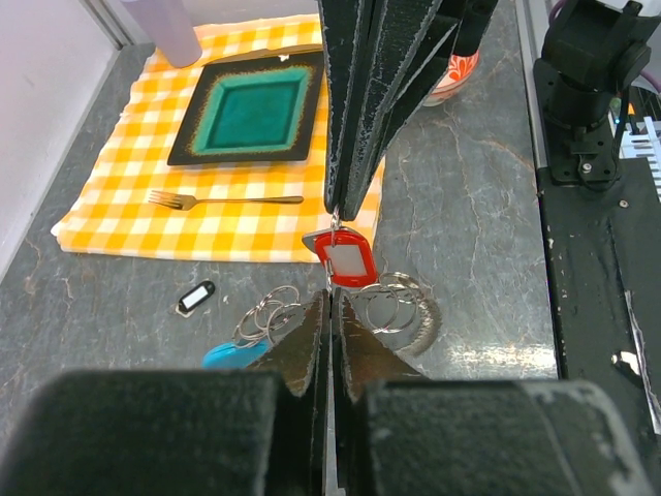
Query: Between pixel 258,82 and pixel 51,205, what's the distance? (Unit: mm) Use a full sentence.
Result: The estimated distance from pixel 51,205 to pixel 258,82 is 367 mm.
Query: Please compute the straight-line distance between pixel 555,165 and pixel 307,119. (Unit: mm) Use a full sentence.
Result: From pixel 555,165 to pixel 307,119 it is 317 mm.
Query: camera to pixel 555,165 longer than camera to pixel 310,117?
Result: no
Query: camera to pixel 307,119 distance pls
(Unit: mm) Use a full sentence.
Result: Measured from the camera, pixel 307,119 is 557 mm away.
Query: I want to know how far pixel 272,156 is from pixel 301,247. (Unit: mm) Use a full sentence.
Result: In the real scene, pixel 272,156 and pixel 301,247 are separated by 141 mm, point to point.
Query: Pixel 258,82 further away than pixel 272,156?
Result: yes
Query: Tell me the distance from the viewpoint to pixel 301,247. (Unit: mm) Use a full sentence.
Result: The camera is separated from pixel 301,247 by 475 mm.
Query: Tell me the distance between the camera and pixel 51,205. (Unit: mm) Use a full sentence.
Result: As far as I can tell, pixel 51,205 is 609 mm from the camera.
